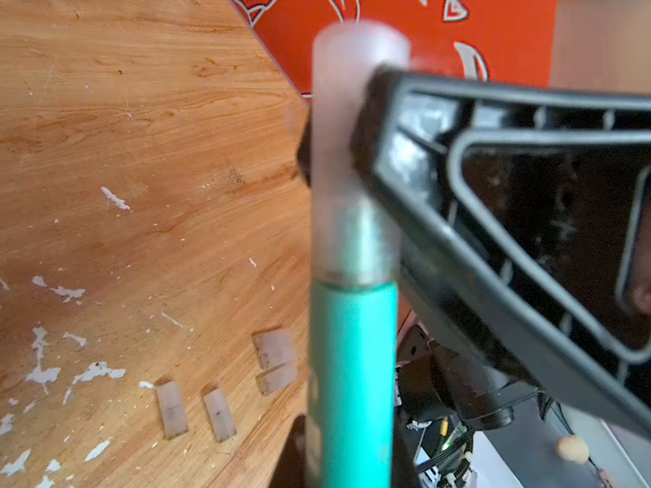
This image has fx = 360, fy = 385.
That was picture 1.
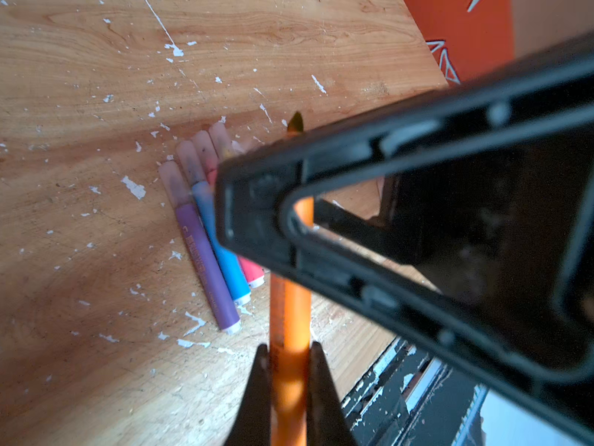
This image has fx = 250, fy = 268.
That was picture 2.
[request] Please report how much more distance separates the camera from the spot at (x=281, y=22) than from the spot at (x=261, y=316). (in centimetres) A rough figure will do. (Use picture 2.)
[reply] 11 cm
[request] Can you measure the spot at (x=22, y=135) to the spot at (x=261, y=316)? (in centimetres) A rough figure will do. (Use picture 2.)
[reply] 21 cm
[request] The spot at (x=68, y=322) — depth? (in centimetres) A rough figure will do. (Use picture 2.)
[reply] 15 cm
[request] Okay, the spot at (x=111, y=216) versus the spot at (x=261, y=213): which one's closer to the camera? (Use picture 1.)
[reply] The spot at (x=111, y=216)
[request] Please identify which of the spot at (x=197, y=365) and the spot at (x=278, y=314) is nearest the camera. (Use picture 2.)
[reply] The spot at (x=278, y=314)
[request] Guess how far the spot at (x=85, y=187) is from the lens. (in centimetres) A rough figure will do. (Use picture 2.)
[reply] 17 cm
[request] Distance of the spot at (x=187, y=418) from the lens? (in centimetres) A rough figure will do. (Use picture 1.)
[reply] 28 cm
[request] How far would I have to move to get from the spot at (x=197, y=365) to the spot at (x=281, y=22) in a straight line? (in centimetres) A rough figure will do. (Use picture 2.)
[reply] 38 cm
